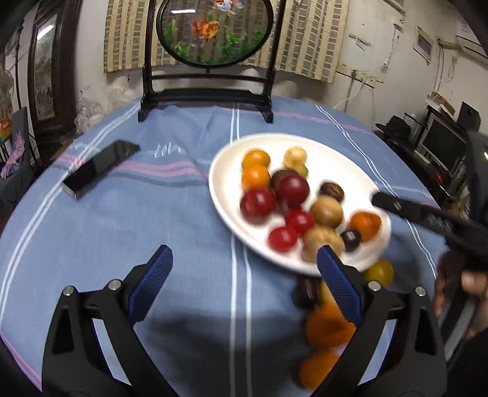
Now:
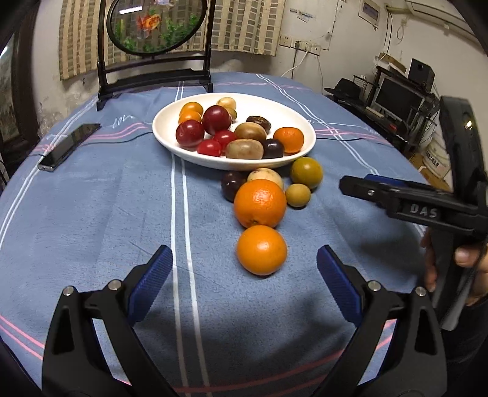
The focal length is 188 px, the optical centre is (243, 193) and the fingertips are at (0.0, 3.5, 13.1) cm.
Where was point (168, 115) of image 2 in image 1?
[226, 163]
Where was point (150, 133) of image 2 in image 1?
[203, 186]
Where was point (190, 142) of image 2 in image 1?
[258, 217]
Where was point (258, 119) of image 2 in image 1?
[334, 188]
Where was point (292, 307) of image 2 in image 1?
out of view
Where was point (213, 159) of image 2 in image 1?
[288, 260]
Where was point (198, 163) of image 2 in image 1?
[266, 257]
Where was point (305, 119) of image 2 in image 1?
[373, 184]
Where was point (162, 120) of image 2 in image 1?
[220, 170]
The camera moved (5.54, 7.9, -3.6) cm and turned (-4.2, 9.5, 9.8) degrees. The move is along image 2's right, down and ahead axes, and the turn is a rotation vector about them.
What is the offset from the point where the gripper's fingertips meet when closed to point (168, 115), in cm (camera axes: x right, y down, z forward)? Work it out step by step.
Match in image 1: (226, 163)
Lens distortion: too large to triangulate
Depth ~ 28.1 cm
Right of the camera ~ -12.9 cm
Down from the camera ~ -13.4 cm
From the fingertips = (right, down, depth) - fingertips = (-12.9, -13.4, 28.1) - (0.0, 3.5, 13.1) = (-12.9, -16.9, 15.0) cm
Would closing now pinch that exact spot? no
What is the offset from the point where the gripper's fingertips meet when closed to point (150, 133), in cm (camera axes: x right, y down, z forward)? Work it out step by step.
Match in image 1: (203, 186)
Lens distortion: too large to triangulate
Depth ~ 26.4 cm
Right of the camera ~ -15.1 cm
Down from the camera ~ -9.7 cm
From the fingertips = (right, down, depth) - fingertips = (-15.1, -9.7, 26.4) - (0.0, 3.5, 13.1) = (-15.1, -13.2, 13.3) cm
Would closing now pinch that exact spot? no
